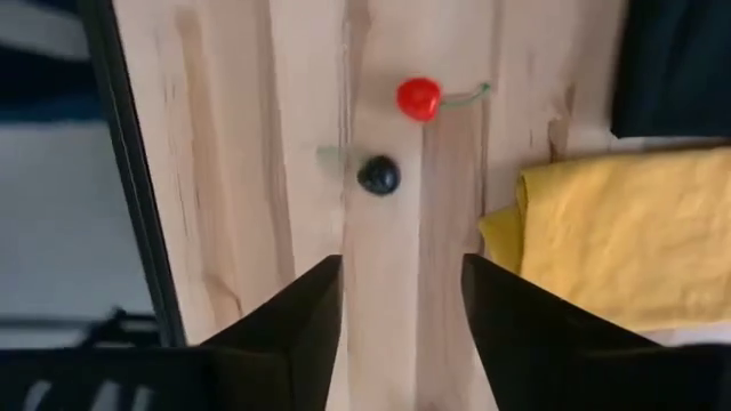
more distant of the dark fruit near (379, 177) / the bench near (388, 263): The bench.
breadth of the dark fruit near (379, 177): 2.5 cm.
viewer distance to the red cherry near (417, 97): 20.2 cm.
